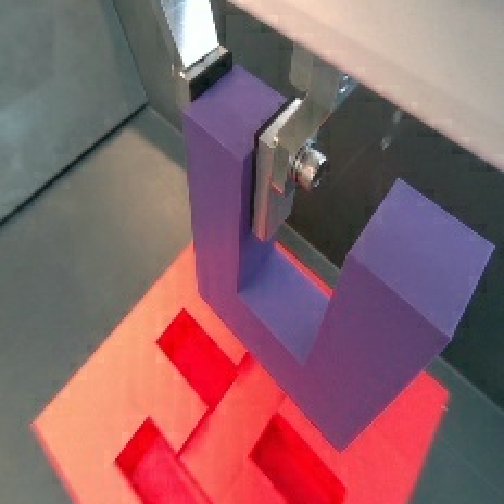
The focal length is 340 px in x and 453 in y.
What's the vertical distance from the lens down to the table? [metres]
0.317
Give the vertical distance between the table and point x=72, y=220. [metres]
0.000
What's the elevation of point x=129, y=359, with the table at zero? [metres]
0.053
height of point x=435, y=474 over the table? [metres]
0.000
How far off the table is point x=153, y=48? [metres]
0.067
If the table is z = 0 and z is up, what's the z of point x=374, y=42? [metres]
0.282
